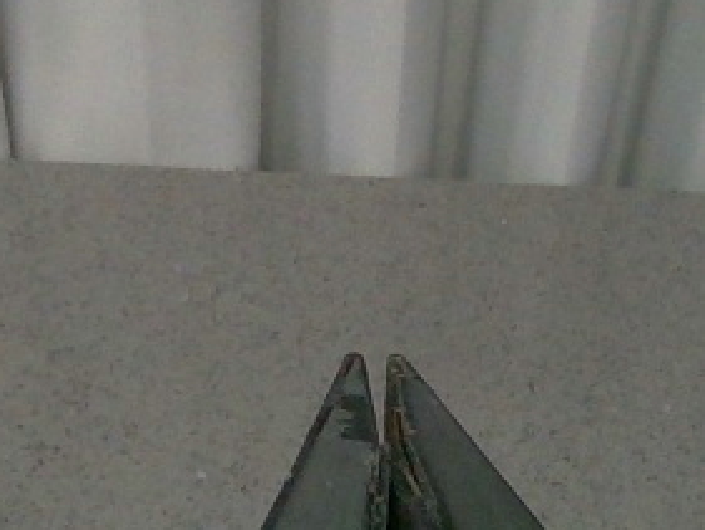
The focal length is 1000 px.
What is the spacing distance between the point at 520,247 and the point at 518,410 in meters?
0.143

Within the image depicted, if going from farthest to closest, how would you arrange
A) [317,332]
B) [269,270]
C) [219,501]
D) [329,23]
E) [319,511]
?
[329,23] > [269,270] > [317,332] > [219,501] > [319,511]

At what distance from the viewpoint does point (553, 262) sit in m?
0.619

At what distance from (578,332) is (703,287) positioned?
9.5 cm

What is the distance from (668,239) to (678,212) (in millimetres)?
37

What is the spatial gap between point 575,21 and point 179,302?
0.312m

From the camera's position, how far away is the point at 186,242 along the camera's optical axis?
61.2cm

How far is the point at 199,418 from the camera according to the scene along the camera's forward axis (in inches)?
19.55

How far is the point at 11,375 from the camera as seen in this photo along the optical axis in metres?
0.511

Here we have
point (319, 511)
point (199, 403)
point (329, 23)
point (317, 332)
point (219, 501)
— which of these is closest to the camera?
point (319, 511)

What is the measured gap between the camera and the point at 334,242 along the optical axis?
24.47 inches

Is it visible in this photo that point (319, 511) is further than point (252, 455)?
No

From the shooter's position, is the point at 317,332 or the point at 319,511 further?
the point at 317,332

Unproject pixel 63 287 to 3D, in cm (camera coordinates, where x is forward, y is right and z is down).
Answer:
(57.0, -16.7, 1.3)

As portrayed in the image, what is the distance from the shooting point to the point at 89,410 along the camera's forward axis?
0.495 metres

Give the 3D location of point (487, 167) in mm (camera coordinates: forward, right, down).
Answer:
(734, 97, -72)

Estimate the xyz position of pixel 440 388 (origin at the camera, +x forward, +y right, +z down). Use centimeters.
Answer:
(52.4, 4.4, 6.1)

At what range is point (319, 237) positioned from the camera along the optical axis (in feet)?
2.044

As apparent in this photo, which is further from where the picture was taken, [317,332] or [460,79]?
[460,79]

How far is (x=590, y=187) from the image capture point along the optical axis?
69.1 cm

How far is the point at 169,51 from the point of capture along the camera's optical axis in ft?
2.096

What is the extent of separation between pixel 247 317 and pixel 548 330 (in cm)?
16.6

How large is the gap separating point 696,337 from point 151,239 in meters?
0.318
